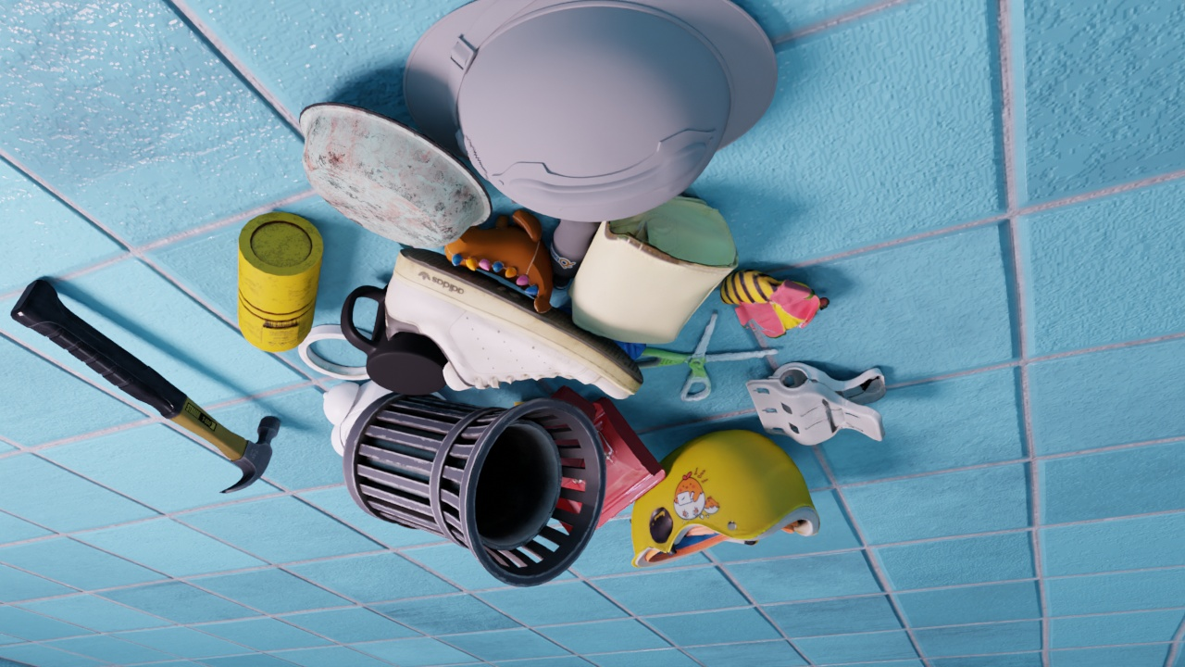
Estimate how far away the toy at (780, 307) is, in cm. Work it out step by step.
Edges: (724, 279), (825, 307)
Real size ~ 9.9 cm
Size in pixels = sqrt((825 - 724)**2 + (307 - 279)**2) = 105 px
Focal length ~ 850 px
Distance from the camera = focal length * real size / size in pixels = 850 * 9.9 / 105 = 80.1 cm
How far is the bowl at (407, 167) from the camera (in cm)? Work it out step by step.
Edges: (301, 112), (484, 222)
Real size ~ 16.2 cm
Size in pixels = sqrt((484 - 301)**2 + (222 - 112)**2) = 214 px
Distance from the camera = focal length * real size / size in pixels = 850 * 16.2 / 214 = 64.3 cm
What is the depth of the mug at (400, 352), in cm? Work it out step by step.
Edges: (347, 296), (437, 391)
Real size ~ 12.6 cm
Size in pixels = sqrt((437 - 347)**2 + (391 - 296)**2) = 131 px
Distance from the camera = focal length * real size / size in pixels = 850 * 12.6 / 131 = 81.8 cm
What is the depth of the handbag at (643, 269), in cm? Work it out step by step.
Edges: (578, 269), (734, 269)
Real size ~ 13.2 cm
Size in pixels = 734 - 578 = 156 px
Distance from the camera = focal length * real size / size in pixels = 850 * 13.2 / 156 = 71.9 cm
